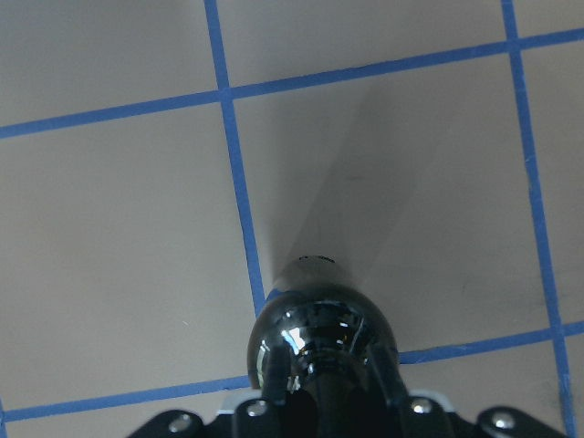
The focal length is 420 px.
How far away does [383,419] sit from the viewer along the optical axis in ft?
0.421

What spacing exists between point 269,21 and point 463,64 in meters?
0.163

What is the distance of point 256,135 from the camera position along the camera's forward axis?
35.1cm

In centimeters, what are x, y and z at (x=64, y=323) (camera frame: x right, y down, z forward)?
(-19.6, 8.9, 35.7)

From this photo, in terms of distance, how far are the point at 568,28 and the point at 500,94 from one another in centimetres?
7.8

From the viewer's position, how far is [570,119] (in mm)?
348

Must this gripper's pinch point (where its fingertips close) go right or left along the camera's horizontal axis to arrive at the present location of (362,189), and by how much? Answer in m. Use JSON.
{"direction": "right", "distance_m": 0.044}

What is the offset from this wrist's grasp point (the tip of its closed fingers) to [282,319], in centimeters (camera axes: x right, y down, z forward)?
(-1.8, -1.4, 2.6)

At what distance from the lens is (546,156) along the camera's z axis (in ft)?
1.145

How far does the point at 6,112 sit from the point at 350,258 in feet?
1.027

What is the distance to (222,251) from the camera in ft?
1.161

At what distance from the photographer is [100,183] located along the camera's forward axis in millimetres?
353

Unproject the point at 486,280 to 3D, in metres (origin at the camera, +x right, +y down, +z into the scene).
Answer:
(0.159, 0.052, 0.353)

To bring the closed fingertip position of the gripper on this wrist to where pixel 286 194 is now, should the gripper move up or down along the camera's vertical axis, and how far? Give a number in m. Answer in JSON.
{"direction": "up", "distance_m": 0.078}

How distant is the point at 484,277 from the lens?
1.157 feet

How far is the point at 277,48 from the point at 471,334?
28.8 centimetres

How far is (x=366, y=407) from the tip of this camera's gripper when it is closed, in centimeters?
2.9

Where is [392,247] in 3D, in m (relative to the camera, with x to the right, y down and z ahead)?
(0.081, 0.025, 0.352)

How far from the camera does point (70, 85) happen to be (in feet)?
1.150

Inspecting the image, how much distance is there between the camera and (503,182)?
1.149 ft

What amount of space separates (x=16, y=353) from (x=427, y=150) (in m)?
0.387

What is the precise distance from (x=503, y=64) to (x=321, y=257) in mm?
219
